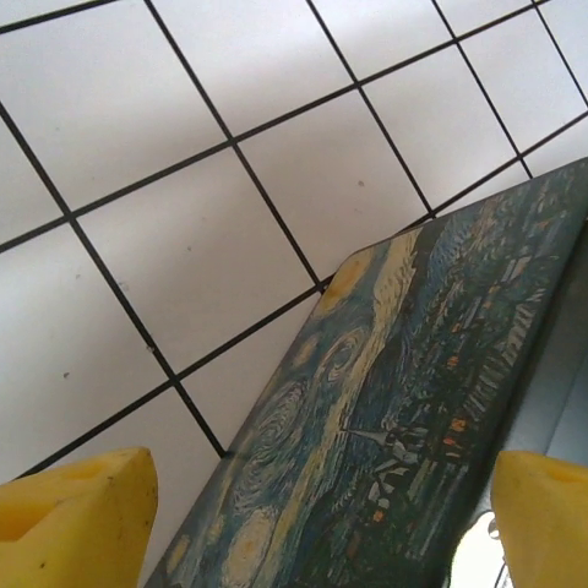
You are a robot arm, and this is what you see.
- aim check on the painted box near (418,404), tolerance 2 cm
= No
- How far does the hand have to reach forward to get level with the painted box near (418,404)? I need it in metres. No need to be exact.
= 0.04
